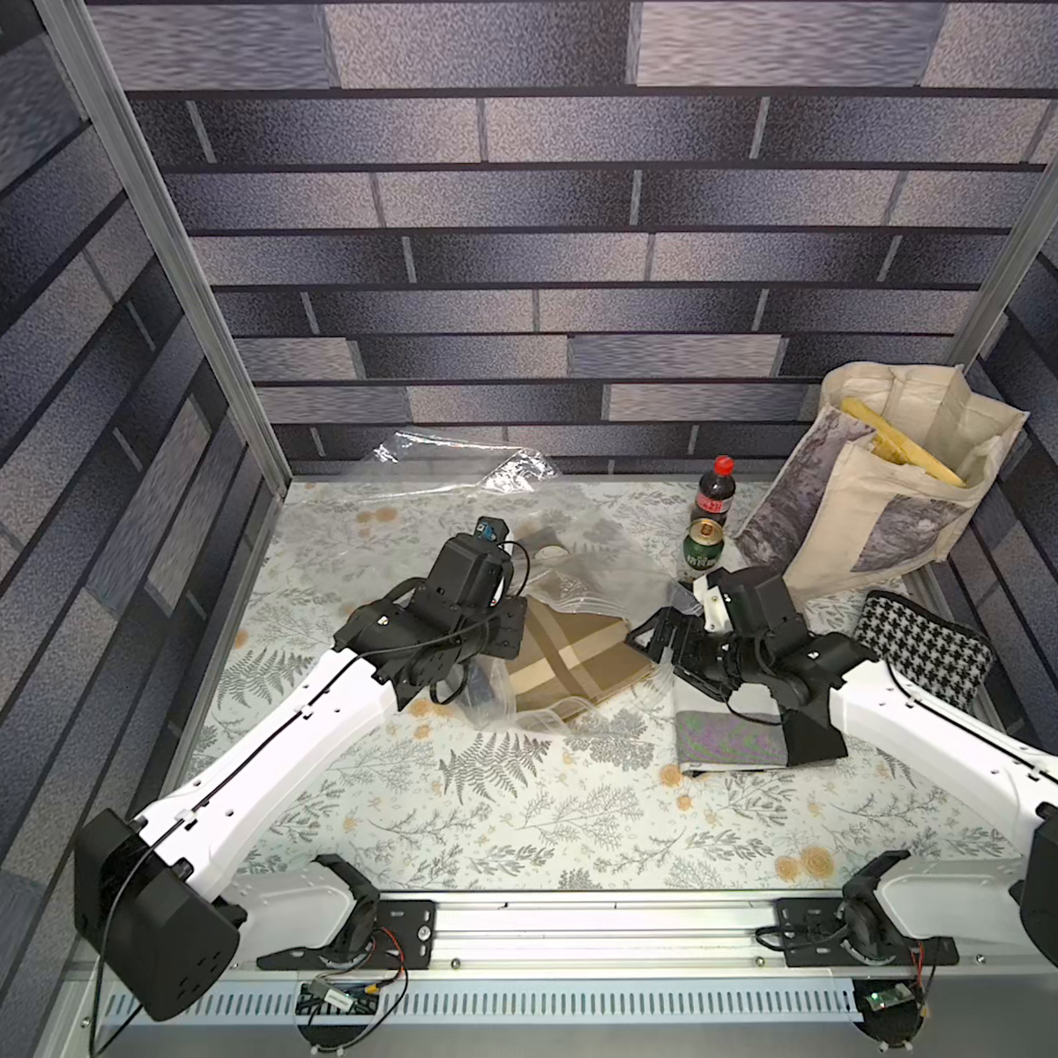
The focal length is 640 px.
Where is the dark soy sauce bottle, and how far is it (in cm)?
(715, 496), 108.1 cm
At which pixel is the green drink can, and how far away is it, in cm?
(704, 541), 100.5 cm
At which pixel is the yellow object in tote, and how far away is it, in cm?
(884, 441), 93.3 cm
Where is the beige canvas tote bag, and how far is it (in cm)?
(899, 456), 92.1 cm
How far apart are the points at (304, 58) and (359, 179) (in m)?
0.139
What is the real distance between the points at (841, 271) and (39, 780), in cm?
122.2
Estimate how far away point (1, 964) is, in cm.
64.4
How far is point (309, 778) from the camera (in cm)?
47.2
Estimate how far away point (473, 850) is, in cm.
82.0
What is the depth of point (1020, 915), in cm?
46.4
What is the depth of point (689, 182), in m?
0.873
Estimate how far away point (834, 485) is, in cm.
90.7
